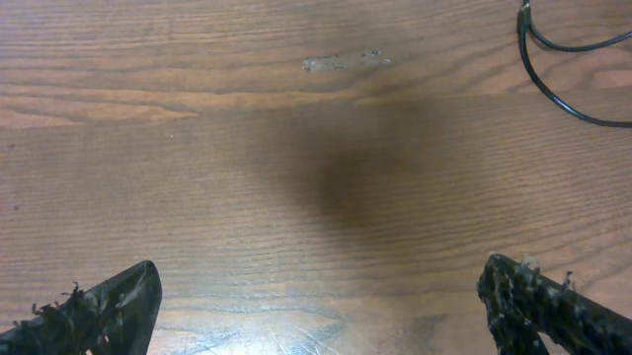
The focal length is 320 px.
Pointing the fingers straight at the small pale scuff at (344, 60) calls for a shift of 28 mm right and 45 mm up.
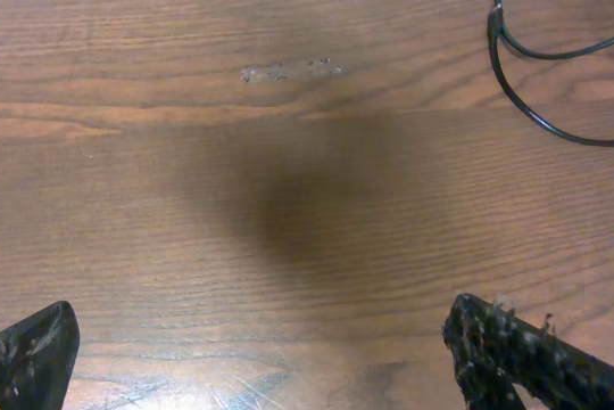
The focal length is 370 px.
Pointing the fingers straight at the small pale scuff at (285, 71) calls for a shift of 25 mm right and 44 mm up.
